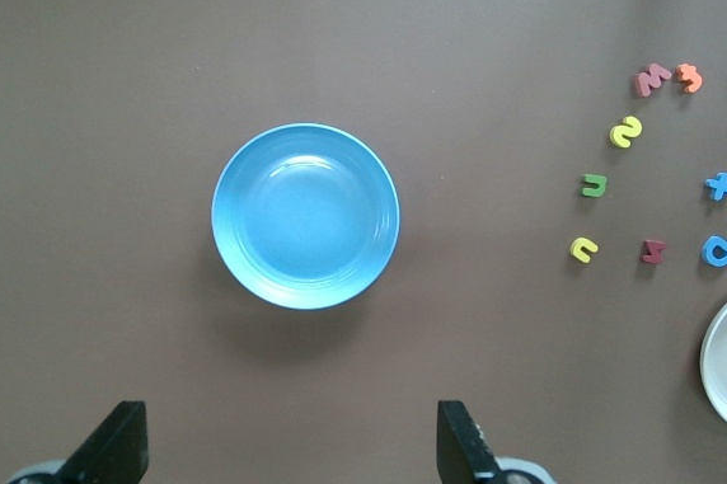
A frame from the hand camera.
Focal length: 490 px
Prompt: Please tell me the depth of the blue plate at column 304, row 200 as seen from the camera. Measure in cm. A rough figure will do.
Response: 53

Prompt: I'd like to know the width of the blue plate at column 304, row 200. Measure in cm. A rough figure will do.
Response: 20

